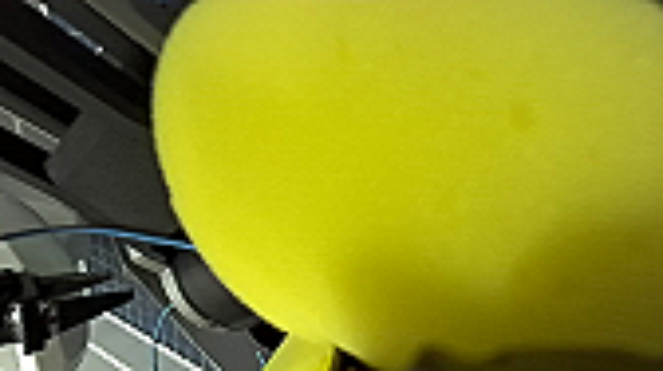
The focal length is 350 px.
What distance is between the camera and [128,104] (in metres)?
0.177

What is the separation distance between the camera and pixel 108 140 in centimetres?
19.2

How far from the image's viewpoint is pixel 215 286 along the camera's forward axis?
0.263m

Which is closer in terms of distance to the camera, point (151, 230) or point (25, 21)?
point (25, 21)

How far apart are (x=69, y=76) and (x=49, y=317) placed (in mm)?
275

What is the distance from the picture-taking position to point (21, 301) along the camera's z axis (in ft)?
1.074

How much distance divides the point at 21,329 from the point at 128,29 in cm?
30.9

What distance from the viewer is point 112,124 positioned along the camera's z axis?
18.1 centimetres

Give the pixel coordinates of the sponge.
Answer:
(424, 167)

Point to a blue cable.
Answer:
[112, 234]

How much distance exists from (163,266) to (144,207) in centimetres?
6.6

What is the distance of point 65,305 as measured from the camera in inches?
13.10

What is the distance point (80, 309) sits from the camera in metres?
0.337

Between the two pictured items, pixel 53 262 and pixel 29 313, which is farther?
pixel 53 262

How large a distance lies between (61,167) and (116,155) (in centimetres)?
4.2

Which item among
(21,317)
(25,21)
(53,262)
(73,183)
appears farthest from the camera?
(53,262)

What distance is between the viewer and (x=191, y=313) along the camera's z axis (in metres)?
0.282

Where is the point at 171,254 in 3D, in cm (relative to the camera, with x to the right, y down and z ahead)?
(-12.2, 5.3, 27.9)

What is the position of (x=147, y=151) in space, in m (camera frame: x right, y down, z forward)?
(-0.101, -0.021, 0.199)
